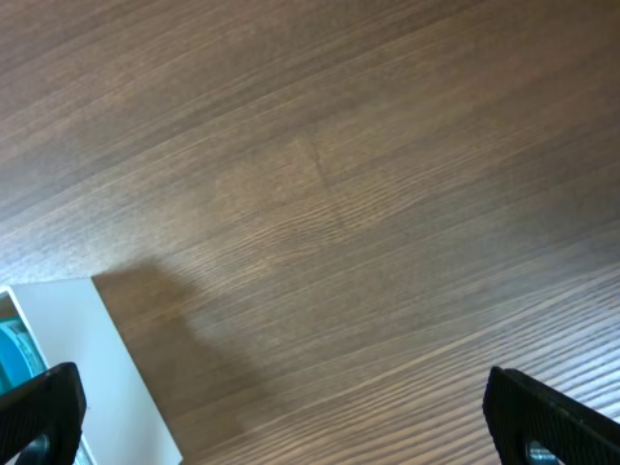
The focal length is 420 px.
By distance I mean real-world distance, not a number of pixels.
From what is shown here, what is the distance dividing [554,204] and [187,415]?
0.369m

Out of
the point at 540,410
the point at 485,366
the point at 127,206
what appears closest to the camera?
the point at 540,410

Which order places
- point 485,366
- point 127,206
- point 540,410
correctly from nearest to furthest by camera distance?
point 540,410
point 485,366
point 127,206

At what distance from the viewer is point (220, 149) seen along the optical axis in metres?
0.381

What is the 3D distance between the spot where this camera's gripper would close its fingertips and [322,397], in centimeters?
29.1

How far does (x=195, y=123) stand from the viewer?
384 mm

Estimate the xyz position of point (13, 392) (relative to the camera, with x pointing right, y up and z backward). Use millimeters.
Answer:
(-53, -28, -72)

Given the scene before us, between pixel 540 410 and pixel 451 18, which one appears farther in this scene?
pixel 451 18

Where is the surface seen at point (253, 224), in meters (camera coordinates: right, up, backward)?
(-0.051, 0.008, -0.376)

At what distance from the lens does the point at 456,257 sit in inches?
14.35

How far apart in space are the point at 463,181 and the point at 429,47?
4.89 inches

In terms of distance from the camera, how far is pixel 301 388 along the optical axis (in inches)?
14.40

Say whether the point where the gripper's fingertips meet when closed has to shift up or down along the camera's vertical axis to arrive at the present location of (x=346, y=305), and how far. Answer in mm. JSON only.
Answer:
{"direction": "down", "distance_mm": 29}

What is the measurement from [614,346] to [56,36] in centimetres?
57.7

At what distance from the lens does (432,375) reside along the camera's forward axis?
0.360m

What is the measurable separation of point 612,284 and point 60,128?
514 millimetres

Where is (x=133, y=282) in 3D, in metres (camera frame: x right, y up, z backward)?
(-0.162, -0.046, -0.379)

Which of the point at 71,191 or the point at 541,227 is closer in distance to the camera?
the point at 541,227

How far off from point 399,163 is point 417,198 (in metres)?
0.034

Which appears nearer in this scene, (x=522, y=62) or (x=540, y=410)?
(x=540, y=410)

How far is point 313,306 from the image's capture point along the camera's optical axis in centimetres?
36.9

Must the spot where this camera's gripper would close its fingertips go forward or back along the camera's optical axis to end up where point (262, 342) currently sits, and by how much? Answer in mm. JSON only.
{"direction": "forward", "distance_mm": 275}

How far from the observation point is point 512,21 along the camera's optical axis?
0.373 m

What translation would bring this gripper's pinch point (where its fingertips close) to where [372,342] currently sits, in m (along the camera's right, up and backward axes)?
(0.058, -0.061, -0.270)

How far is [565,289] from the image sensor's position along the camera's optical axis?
35.8 centimetres

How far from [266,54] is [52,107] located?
0.214 meters

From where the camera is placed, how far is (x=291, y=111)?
379mm
